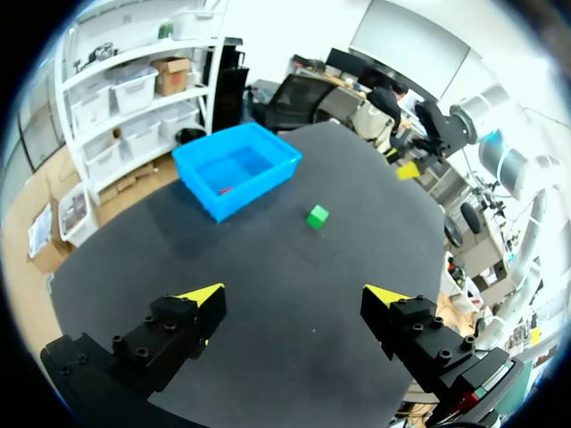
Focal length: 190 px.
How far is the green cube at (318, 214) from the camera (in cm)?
38.9
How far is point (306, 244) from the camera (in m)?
0.35
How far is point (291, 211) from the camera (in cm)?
39.2
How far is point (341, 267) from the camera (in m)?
0.35
